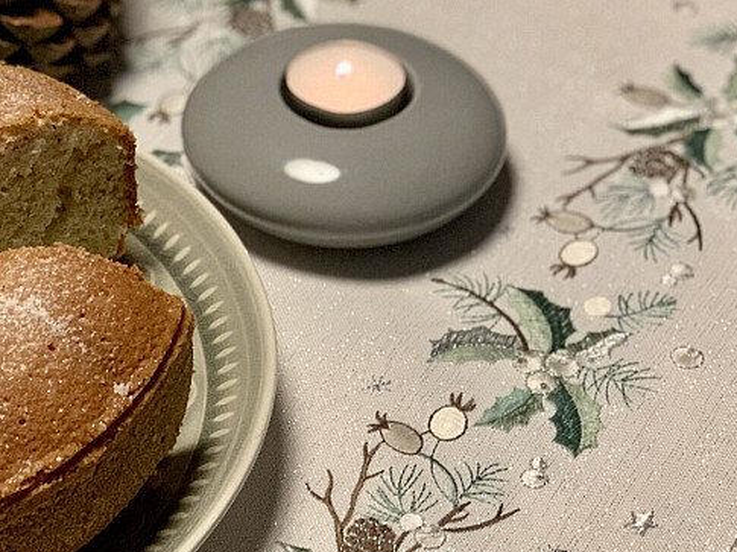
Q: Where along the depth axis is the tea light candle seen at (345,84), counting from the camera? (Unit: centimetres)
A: about 65.3 cm
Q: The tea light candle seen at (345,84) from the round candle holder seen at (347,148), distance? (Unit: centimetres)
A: about 2.5 cm
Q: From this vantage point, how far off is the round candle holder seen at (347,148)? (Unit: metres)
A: about 0.641 m
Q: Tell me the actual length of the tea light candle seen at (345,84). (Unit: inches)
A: about 1.6 in
